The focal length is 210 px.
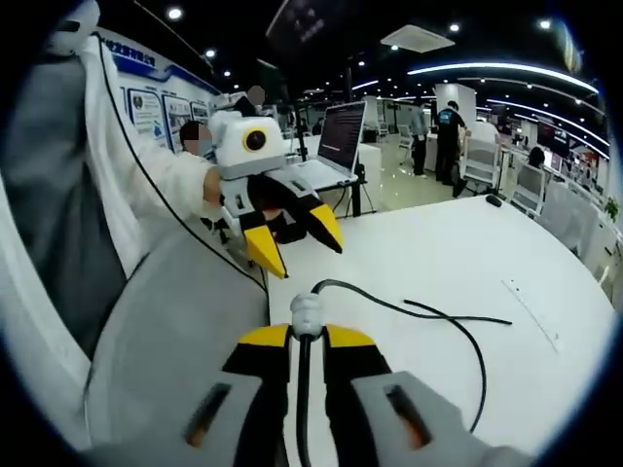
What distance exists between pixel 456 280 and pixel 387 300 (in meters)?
0.19

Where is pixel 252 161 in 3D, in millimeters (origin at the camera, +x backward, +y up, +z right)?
(-211, 82, -66)

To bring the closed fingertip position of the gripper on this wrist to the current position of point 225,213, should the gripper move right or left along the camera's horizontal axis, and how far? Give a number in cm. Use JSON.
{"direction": "left", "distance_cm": 9.4}

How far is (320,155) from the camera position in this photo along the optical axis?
2.736ft

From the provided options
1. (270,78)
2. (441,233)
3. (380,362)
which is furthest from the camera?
(270,78)

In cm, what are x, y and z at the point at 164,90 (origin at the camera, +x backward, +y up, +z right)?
(-179.4, 205.6, -209.7)

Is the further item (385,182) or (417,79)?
(417,79)

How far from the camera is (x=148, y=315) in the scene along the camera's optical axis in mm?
176

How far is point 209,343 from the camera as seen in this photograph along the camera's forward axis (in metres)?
0.24

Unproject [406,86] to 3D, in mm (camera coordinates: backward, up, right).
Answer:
(-4262, 4263, 2702)

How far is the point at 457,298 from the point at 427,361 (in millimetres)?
175

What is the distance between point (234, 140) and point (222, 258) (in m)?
0.24

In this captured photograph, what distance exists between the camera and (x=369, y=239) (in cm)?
59.1

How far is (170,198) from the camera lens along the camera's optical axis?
0.26 m

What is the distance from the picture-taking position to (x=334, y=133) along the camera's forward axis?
0.70 meters

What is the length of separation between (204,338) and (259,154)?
0.26 metres

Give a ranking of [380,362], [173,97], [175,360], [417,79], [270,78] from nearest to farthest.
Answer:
[380,362], [175,360], [270,78], [173,97], [417,79]

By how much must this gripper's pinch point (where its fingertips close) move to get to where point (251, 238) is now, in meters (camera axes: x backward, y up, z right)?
(-0.048, 0.058, -0.057)

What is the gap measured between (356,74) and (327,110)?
17.391 ft

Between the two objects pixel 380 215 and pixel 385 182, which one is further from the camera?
pixel 385 182

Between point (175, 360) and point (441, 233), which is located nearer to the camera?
point (175, 360)

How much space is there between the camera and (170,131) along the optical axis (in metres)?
2.07

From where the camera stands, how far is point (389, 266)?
0.48m

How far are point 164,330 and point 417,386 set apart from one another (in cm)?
27.0

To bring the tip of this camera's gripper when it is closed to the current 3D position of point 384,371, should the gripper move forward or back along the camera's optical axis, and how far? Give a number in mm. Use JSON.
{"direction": "back", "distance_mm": 64}

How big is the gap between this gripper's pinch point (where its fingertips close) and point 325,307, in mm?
290

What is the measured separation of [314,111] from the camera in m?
4.24
